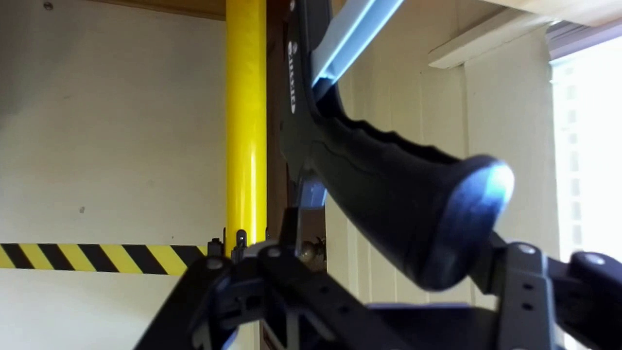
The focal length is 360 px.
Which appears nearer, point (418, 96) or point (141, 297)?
point (418, 96)

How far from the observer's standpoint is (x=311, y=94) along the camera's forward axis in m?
0.184

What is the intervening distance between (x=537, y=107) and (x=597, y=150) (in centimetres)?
7.4

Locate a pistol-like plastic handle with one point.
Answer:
(388, 194)

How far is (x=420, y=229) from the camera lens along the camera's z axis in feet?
0.331

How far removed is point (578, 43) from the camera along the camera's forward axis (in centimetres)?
31.1

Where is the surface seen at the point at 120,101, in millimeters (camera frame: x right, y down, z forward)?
(-863, -340, 1592)

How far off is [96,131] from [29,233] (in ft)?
1.568

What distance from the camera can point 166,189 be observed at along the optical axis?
1629 millimetres

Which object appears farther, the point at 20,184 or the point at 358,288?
the point at 20,184

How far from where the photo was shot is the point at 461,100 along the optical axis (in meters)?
0.475

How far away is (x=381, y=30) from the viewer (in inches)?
25.56

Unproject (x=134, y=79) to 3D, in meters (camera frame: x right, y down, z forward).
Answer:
(-0.813, -0.444, 1.623)

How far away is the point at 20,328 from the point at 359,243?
1.482 metres

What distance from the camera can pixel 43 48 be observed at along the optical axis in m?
1.500

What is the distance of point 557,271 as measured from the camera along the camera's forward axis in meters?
0.116

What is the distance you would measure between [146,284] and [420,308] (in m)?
1.710

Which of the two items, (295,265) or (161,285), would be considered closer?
(295,265)
